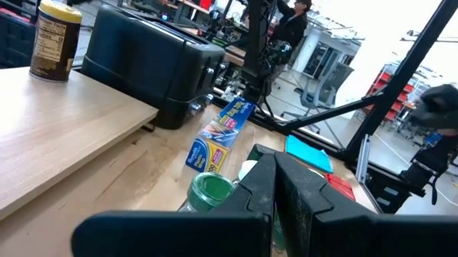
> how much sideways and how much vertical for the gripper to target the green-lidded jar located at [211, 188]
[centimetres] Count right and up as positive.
(-4, -7)
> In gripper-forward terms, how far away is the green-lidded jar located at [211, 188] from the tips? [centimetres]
9
